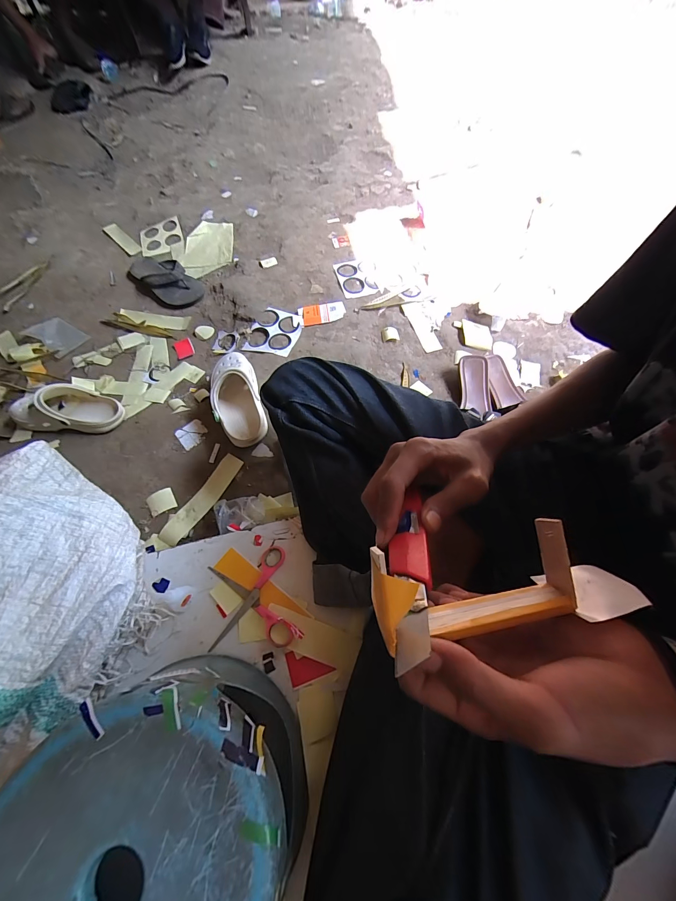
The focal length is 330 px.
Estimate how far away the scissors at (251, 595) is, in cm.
45.7
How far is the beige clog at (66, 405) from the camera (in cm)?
72.2
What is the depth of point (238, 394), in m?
0.651
